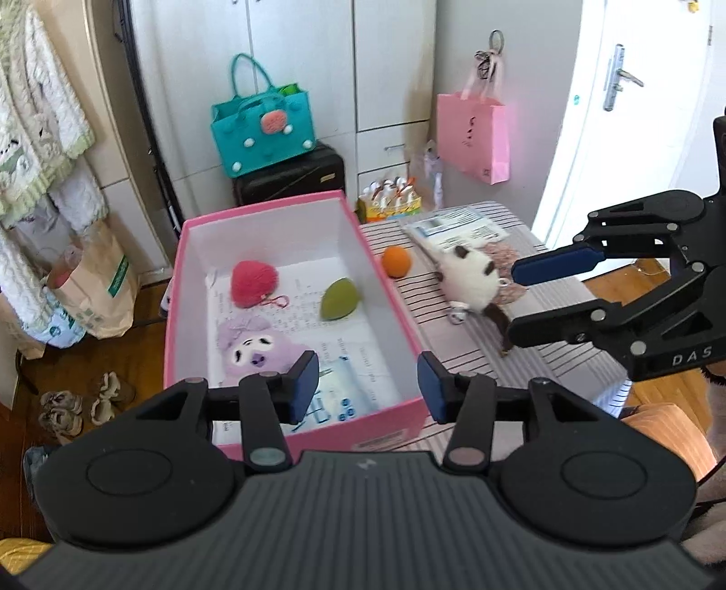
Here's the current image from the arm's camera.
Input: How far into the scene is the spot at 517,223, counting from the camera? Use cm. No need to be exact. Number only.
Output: 56
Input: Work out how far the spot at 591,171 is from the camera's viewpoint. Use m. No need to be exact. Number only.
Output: 0.87
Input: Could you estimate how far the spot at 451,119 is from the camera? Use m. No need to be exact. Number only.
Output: 1.07
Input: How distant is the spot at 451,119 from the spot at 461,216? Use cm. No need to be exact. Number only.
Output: 72
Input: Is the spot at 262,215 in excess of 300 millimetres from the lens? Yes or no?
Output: Yes.
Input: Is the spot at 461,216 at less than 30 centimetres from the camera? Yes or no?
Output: No.
